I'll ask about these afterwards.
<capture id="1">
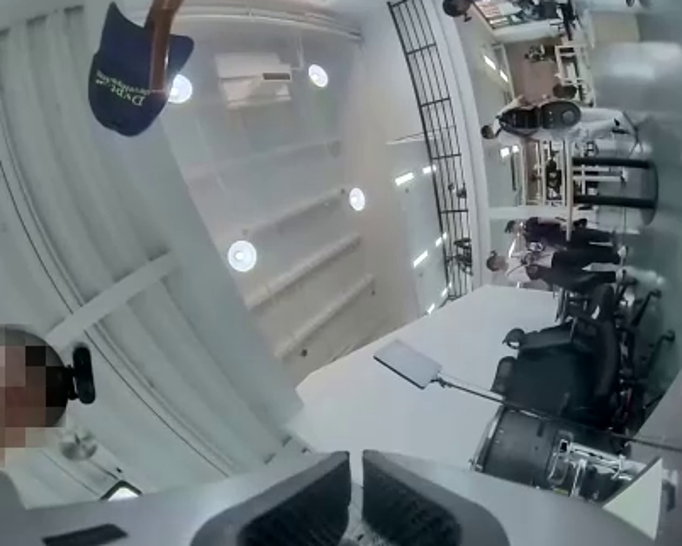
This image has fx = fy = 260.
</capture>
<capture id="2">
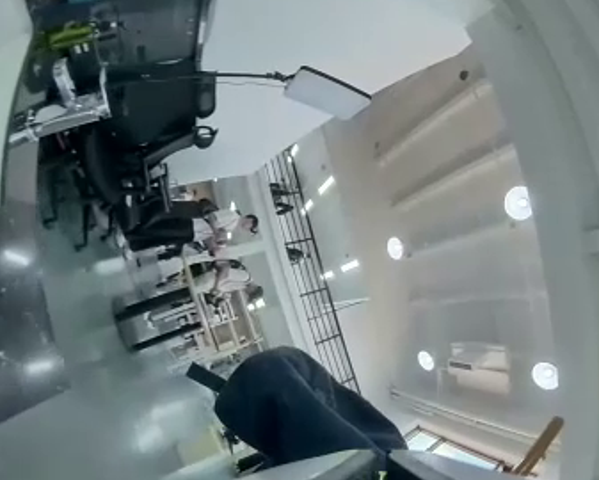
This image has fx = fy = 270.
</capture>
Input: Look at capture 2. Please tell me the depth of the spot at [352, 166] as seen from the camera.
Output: 7.30 m
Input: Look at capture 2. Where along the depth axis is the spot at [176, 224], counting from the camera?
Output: 3.22 m
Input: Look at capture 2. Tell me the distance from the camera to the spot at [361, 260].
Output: 7.00 m
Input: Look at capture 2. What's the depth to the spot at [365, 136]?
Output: 7.43 m
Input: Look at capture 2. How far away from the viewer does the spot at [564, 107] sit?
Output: 1.06 m
